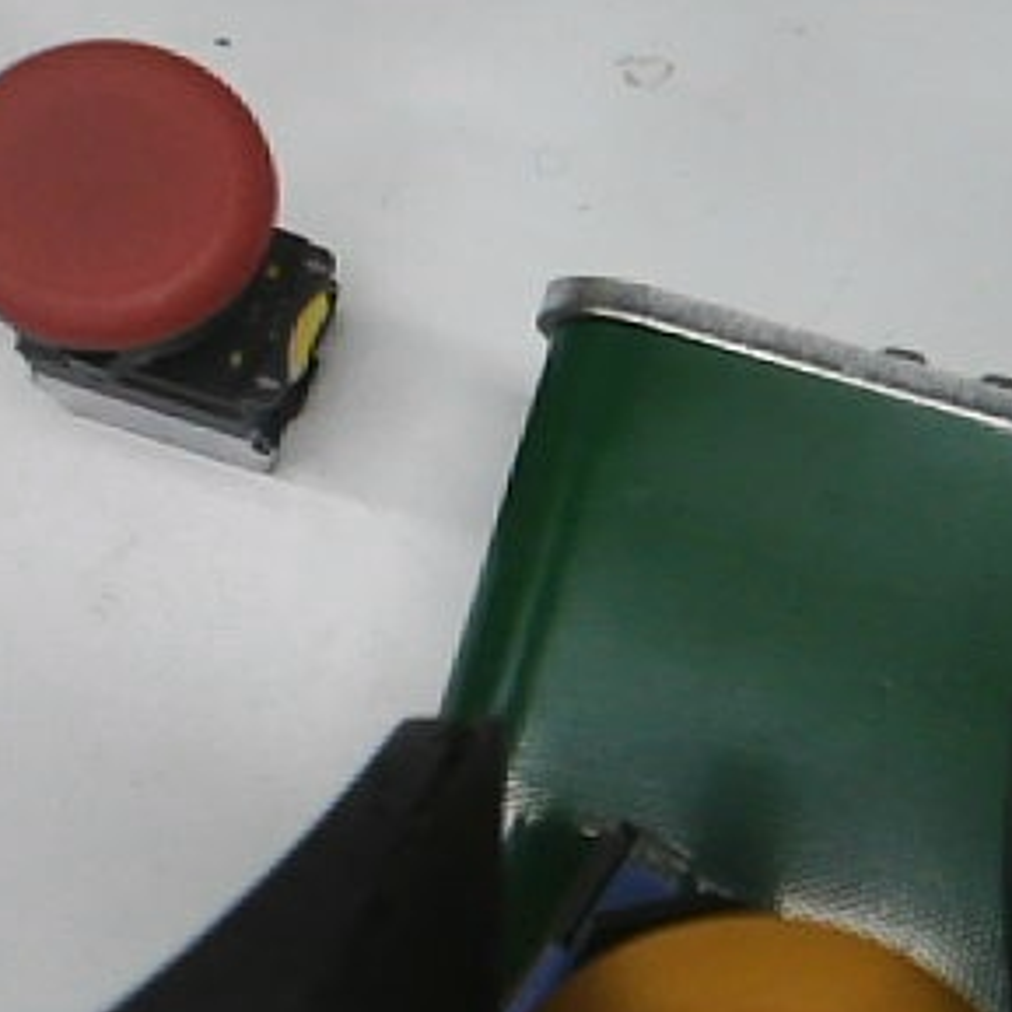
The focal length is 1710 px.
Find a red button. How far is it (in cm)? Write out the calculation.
Location: (103, 176)
Edges: (105, 43), (105, 348)
Size in pixels = 348 − 43 = 305 px
True size ≈ 3.7 cm
Depth = focal length × true size ÷ size in pixels = 1710 × 3.7 ÷ 305 = 20.7 cm
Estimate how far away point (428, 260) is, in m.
0.282
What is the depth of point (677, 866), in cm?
19.6
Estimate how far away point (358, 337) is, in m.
0.277
